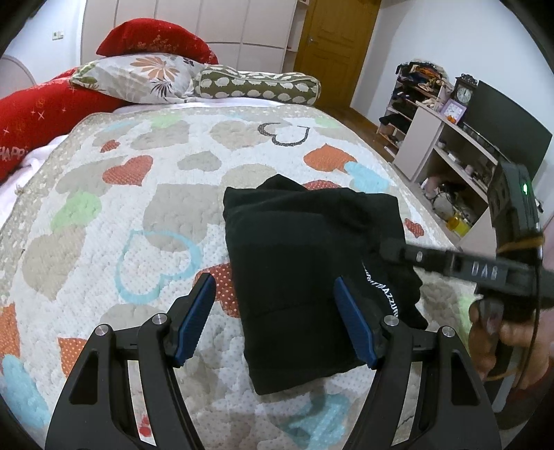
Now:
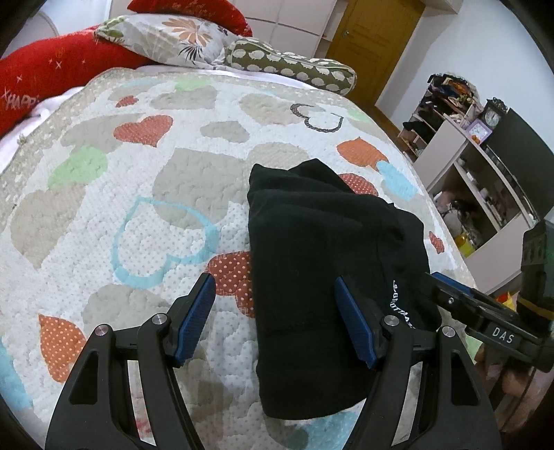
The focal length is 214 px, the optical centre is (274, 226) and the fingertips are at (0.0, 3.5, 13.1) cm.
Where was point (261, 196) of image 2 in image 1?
[234, 212]
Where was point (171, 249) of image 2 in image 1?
[163, 269]
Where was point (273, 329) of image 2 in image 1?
[254, 315]
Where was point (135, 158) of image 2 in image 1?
[124, 197]
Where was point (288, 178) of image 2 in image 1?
[256, 193]
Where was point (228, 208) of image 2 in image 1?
[207, 230]
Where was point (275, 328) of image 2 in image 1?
[257, 314]
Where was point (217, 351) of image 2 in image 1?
[209, 347]
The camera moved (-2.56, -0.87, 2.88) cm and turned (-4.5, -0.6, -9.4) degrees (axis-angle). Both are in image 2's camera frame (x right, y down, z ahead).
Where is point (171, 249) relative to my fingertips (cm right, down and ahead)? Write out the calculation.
Same point in image 1: (163, 269)
Lens distortion: too large to triangulate
Depth by eye ≈ 15.7 cm
Right of the camera ≈ -8.3 cm
Down from the camera ≈ 1.8 cm
Offset = (right, down, depth) - fingertips = (-8.3, 1.8, 15.7) - (0.0, 3.5, 13.1) = (-8.3, -1.7, 2.6) cm
Between the fingers? no
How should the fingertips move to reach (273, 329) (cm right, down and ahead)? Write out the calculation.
Same point in image 1: (254, 315)
Lens distortion: too large to triangulate
Depth by eye ≈ 11.1 cm
Right of the camera ≈ -0.1 cm
Down from the camera ≈ 5.8 cm
Offset = (right, down, depth) - fingertips = (-0.1, 5.8, 11.1) - (0.0, 3.5, 13.1) = (-0.1, 2.3, -2.0) cm
Between the fingers? maybe
